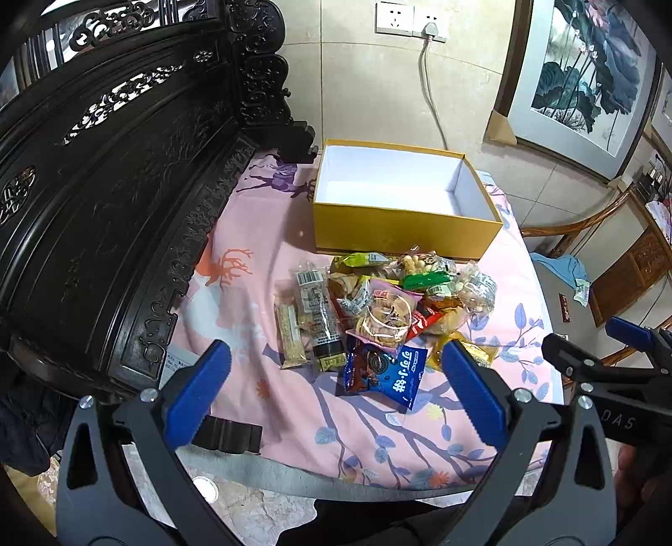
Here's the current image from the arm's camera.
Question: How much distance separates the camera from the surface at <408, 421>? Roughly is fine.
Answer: 31 centimetres

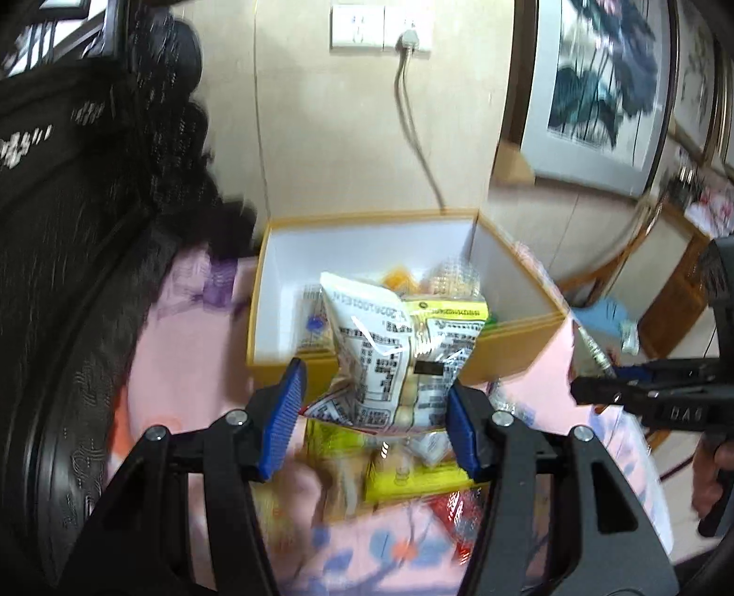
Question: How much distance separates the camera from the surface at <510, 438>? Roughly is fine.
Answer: 6 centimetres

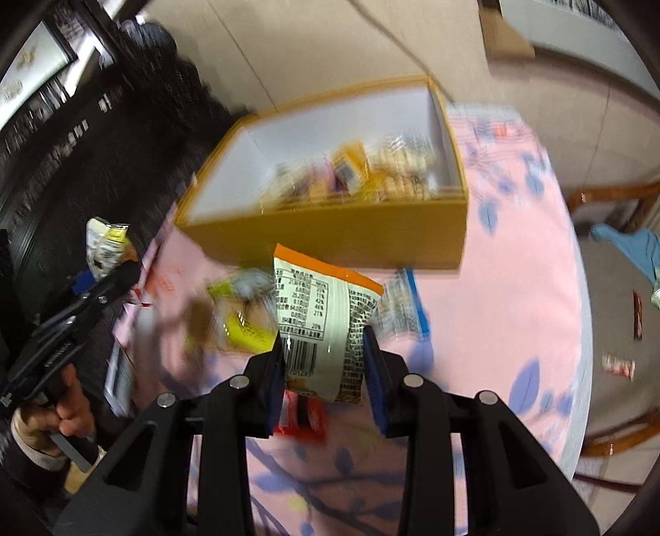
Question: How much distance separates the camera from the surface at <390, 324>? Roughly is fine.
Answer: 23 centimetres

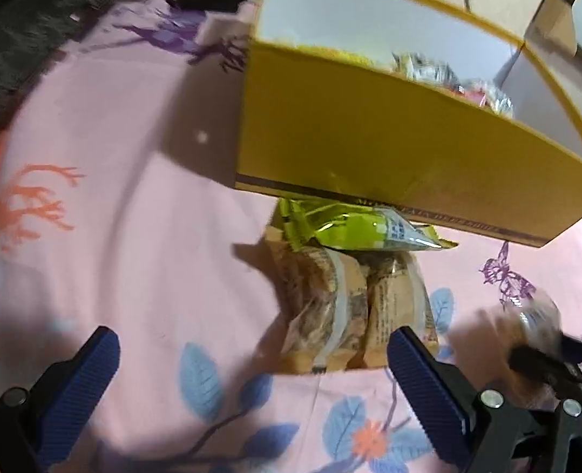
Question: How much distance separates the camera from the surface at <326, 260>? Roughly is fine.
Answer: 18 centimetres

